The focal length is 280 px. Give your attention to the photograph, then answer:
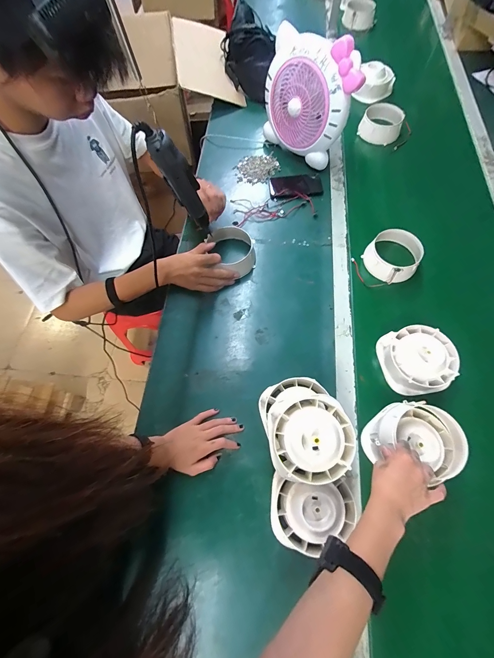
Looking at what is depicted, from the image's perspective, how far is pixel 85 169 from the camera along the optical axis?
2.171 ft

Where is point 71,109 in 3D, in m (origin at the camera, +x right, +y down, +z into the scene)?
(-0.279, -0.349, 0.448)

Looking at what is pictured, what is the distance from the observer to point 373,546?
0.34 m

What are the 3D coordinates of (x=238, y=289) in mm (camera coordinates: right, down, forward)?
(-22, -98, 689)

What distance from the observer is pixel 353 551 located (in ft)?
1.10

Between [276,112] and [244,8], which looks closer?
[276,112]

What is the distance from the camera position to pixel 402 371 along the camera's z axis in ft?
1.83

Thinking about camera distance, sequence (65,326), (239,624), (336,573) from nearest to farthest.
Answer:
(336,573) → (239,624) → (65,326)

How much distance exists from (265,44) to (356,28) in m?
0.56

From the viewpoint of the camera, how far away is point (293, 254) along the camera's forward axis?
725 mm

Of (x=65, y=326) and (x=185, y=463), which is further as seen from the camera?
(x=65, y=326)

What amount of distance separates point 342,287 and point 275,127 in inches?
21.89

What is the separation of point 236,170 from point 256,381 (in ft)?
2.14

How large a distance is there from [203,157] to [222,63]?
1.646 feet

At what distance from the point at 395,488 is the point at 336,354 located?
0.28 metres

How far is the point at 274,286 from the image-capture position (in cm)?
69.0

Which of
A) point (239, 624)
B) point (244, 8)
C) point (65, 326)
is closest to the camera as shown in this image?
point (239, 624)

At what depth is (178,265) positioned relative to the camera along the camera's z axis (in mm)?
642

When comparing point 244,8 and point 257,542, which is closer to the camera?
point 257,542

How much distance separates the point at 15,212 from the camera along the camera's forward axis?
514 millimetres

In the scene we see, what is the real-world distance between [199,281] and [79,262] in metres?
0.33

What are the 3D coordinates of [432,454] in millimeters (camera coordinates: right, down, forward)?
(318, 214, 481)

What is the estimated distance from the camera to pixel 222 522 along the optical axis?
0.50 m
